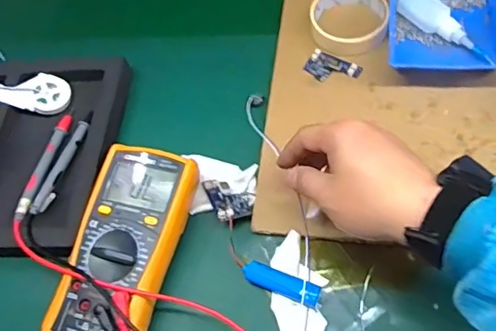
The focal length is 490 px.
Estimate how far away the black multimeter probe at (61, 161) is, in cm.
50.5
